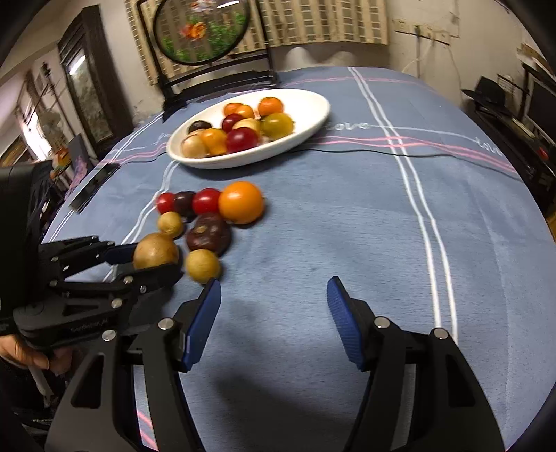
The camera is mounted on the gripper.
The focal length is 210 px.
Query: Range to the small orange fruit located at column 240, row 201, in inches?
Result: about 6.8 in
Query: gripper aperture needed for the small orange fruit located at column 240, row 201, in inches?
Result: about 1.5 in
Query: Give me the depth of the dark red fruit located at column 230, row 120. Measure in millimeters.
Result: about 272 mm
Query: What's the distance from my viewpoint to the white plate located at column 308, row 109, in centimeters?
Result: about 30.3 cm
